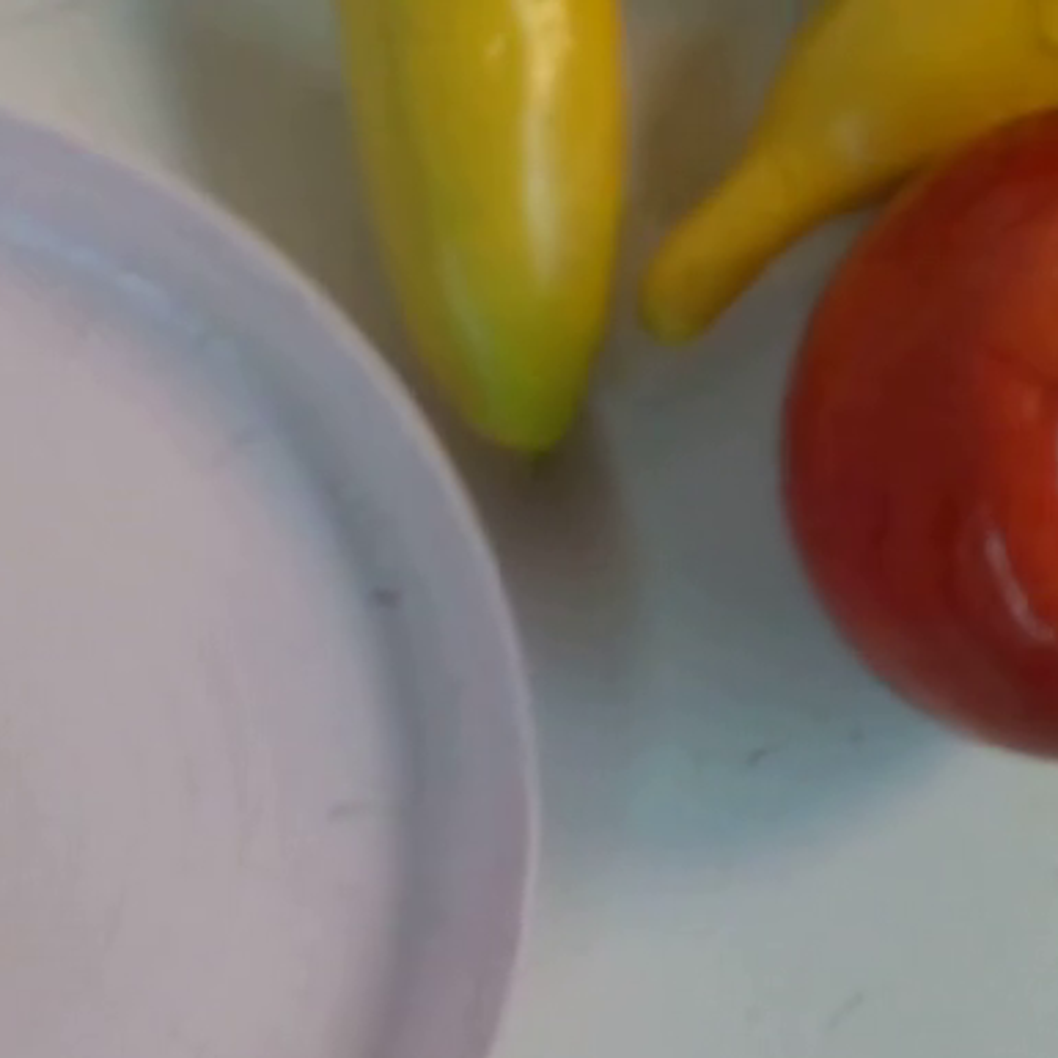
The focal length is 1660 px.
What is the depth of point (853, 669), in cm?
25.5
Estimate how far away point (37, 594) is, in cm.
23.0
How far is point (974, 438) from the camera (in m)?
0.18
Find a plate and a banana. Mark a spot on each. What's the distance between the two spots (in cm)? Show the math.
Plate: pixel (190, 790), depth ≈ 23.6 cm
Banana: pixel (490, 130), depth ≈ 20.6 cm
Offset in the image plane ≈ 9.5 cm
Depth offset = 23.6 − 20.6 = 3.0 cm
Distance = √(offset in the image plane² + depth offset²) = √(9.5² + 3.0²) = 10.0 cm
